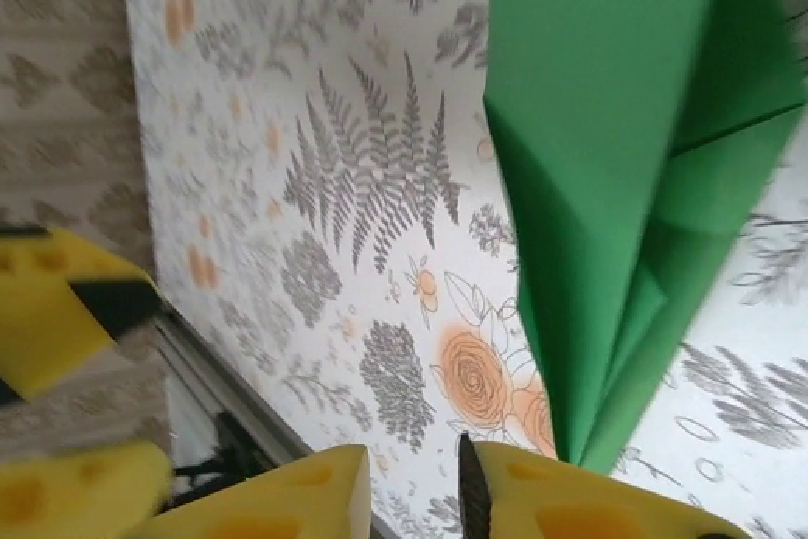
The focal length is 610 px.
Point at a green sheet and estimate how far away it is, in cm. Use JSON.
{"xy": [633, 208], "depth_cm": 13.5}
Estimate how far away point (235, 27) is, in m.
0.377
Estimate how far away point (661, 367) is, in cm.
16.9
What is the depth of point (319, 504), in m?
0.070
